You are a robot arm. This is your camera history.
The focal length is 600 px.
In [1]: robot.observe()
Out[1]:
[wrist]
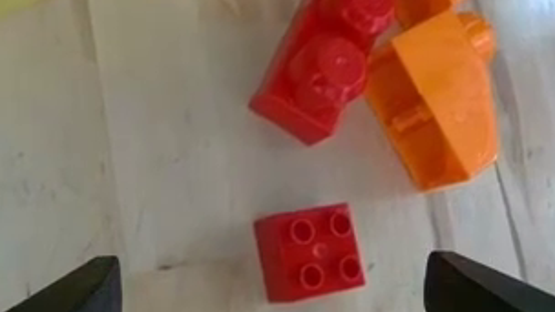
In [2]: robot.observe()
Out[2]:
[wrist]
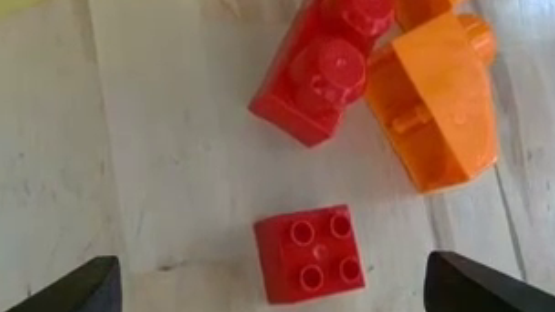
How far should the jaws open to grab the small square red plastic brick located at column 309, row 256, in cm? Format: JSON {"answer_cm": 3.6}
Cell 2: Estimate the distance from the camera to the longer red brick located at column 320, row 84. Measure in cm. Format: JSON {"answer_cm": 21.2}
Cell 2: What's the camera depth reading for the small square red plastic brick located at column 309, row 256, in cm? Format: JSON {"answer_cm": 21.3}
